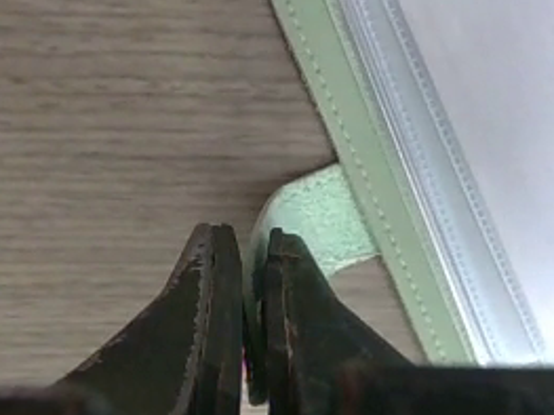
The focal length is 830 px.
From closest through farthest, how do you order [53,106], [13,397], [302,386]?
[13,397] < [302,386] < [53,106]

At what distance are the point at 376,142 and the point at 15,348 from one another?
8.3 cm

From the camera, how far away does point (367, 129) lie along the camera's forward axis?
0.162 m

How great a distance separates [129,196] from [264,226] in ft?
0.089

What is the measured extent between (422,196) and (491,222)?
0.053ft

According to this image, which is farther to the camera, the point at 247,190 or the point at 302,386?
the point at 247,190

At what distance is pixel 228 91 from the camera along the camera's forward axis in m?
0.157

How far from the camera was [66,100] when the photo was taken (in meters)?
0.153

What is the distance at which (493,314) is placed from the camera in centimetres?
17.8

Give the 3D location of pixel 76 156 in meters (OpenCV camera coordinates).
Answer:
(-0.038, -0.010, 0.157)

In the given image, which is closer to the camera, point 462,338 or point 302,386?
point 302,386

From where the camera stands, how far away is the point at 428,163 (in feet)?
0.543

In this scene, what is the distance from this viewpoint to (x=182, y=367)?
0.283ft

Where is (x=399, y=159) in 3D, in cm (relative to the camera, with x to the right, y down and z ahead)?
(2.4, -1.0, 16.4)

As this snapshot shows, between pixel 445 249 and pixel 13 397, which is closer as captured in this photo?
pixel 13 397

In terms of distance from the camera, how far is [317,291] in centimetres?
11.2

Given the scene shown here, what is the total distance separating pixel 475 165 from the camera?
0.167 m

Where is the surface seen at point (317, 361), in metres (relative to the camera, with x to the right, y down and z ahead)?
(0.004, 0.016, 0.088)

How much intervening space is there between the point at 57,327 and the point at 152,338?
79 mm

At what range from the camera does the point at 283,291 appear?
0.112m

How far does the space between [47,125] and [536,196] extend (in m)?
0.098

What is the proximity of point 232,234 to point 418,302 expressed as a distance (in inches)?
2.04

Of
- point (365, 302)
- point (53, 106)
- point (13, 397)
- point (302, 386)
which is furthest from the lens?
point (365, 302)
